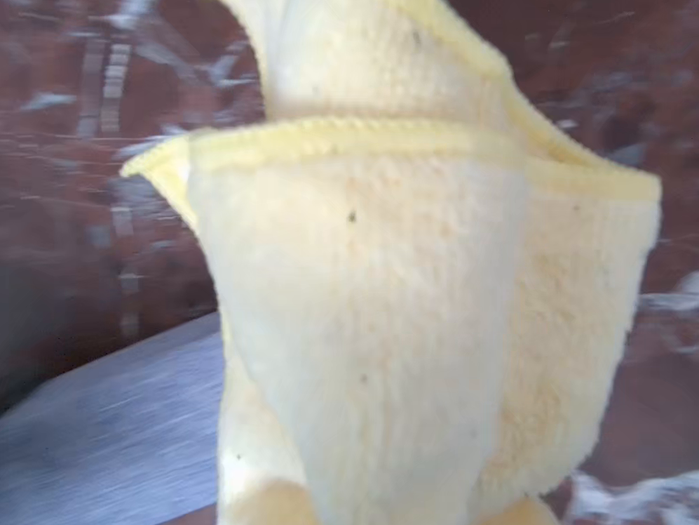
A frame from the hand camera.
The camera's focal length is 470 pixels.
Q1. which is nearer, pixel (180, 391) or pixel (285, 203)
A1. Pixel (285, 203).

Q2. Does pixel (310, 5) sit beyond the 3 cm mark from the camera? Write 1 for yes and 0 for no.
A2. 1

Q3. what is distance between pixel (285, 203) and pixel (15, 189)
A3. Around 19.2 cm.

